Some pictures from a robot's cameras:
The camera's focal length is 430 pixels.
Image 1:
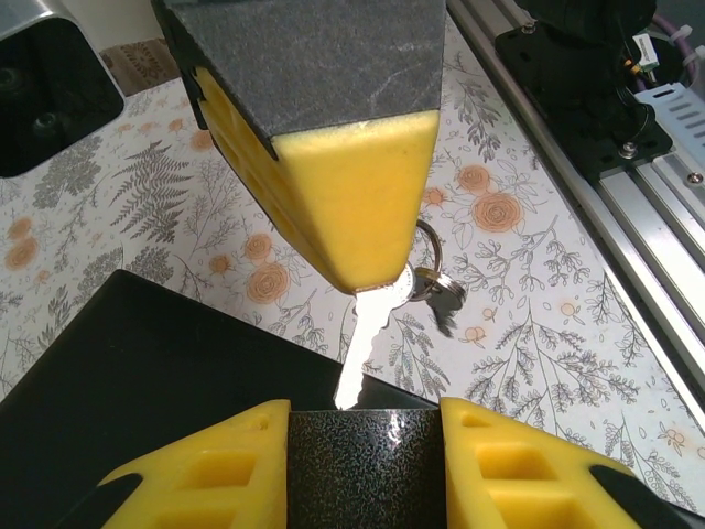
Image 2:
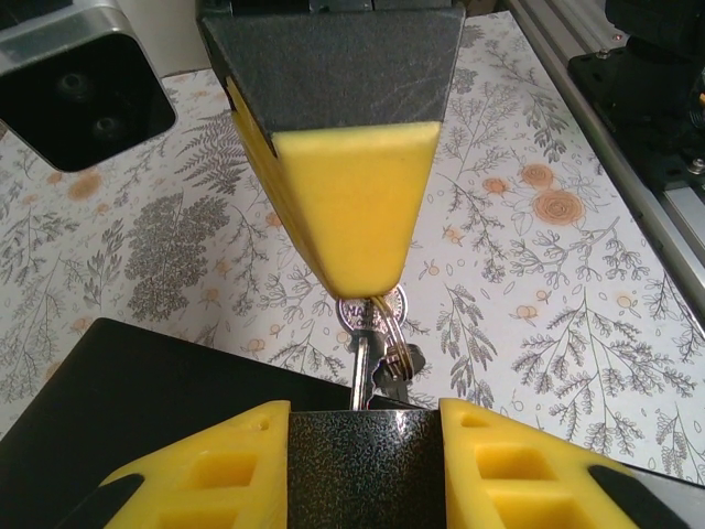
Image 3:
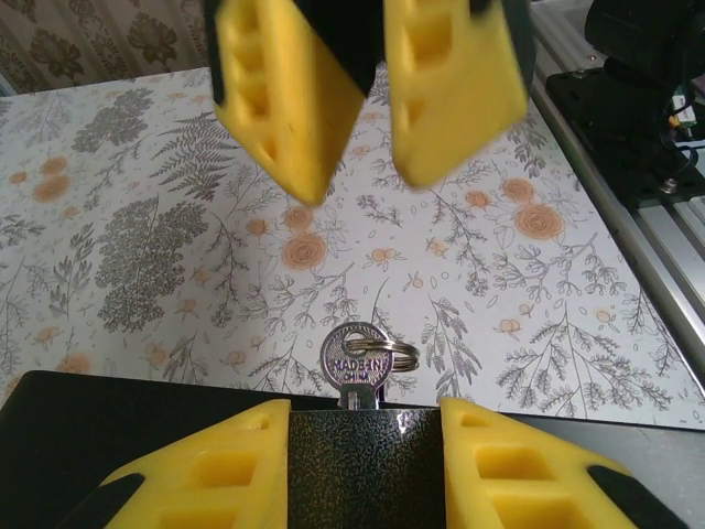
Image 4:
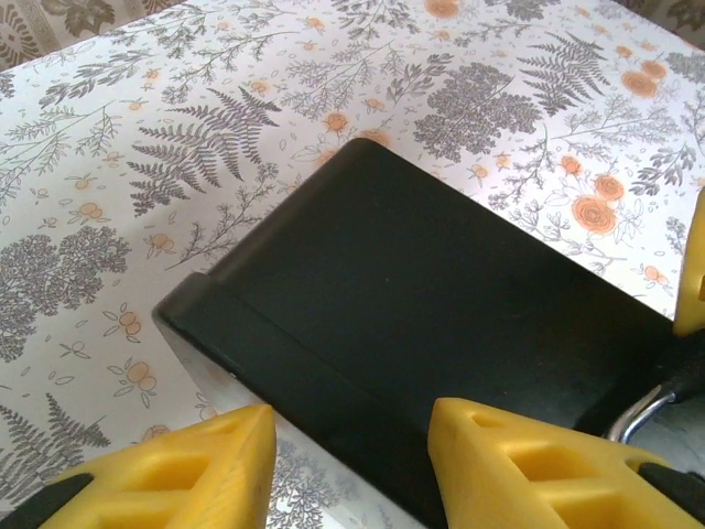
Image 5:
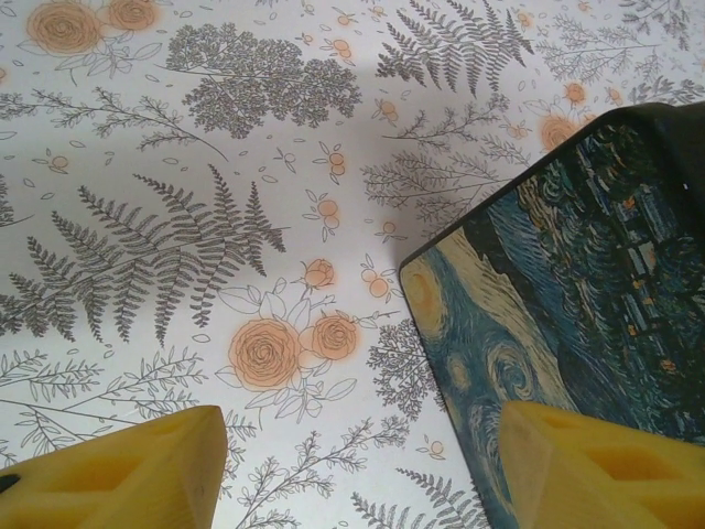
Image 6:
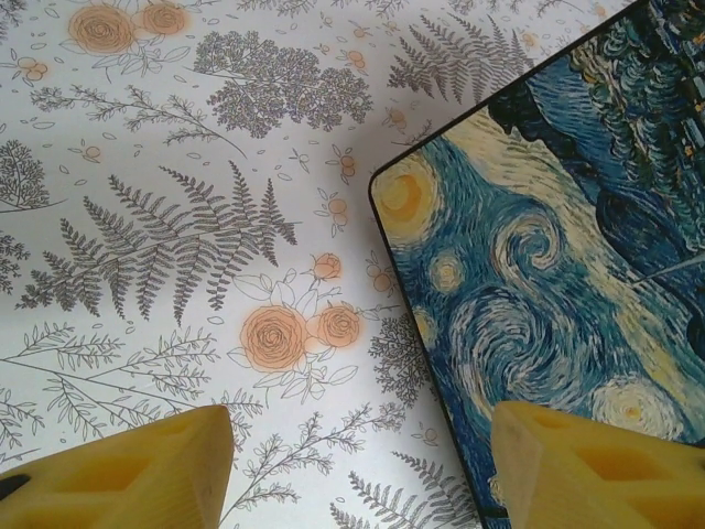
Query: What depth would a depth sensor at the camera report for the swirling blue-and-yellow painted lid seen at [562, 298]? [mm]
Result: 193 millimetres
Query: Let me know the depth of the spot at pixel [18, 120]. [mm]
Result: 257 millimetres
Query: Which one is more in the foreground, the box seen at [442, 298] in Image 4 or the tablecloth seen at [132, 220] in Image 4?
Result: The box
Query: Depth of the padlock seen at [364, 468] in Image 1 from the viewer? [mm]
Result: 81 millimetres
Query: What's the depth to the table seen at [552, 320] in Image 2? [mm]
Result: 302 millimetres
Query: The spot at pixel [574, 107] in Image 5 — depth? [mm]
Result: 370 millimetres
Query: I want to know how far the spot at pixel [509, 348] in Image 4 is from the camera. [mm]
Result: 110 millimetres
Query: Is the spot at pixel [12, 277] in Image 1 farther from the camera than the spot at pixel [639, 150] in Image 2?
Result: Yes
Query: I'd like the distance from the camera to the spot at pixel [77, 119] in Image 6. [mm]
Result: 267 millimetres
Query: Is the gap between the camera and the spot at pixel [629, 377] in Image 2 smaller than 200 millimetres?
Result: No
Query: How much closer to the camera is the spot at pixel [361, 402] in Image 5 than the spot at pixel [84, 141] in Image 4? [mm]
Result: 90 millimetres
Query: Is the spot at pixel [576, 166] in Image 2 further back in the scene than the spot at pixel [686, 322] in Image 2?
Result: Yes
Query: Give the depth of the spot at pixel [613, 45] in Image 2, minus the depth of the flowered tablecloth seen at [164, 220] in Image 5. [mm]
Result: 225 millimetres
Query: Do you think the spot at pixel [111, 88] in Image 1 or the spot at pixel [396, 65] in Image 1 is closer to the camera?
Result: The spot at pixel [396, 65] in Image 1
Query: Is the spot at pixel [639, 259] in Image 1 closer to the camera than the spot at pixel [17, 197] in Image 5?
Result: No
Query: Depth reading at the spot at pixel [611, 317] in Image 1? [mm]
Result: 293 millimetres
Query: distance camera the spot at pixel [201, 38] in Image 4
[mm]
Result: 420 millimetres
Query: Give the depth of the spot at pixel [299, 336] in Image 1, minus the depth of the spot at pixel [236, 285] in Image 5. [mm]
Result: 91 millimetres
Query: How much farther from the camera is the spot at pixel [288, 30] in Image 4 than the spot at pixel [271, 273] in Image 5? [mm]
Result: 184 millimetres
